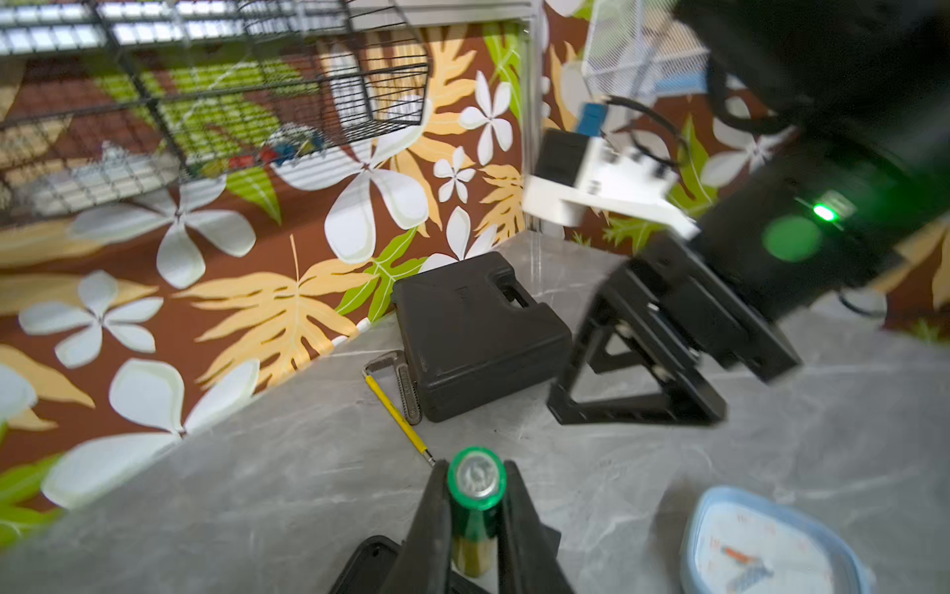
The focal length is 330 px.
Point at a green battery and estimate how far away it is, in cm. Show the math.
Position in the image: (476, 471)
Edges: (451, 512), (500, 512)
Span in pixels = 500 - 451 = 49 px
Physical span ~ 1.1 cm
Distance from the camera = focal length * physical span / span in pixels = 330 * 1.1 / 49 = 7.4 cm
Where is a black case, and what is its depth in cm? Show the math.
Position in the image: (486, 341)
Edges: (405, 354), (551, 309)
Span in pixels = sqrt((551 - 405)**2 + (354 - 309)**2) = 153 px
Physical span ~ 18.7 cm
Distance from the camera = focal length * physical span / span in pixels = 330 * 18.7 / 153 = 40.3 cm
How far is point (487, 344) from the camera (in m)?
0.39
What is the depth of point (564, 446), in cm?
34.6
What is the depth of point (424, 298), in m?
0.48
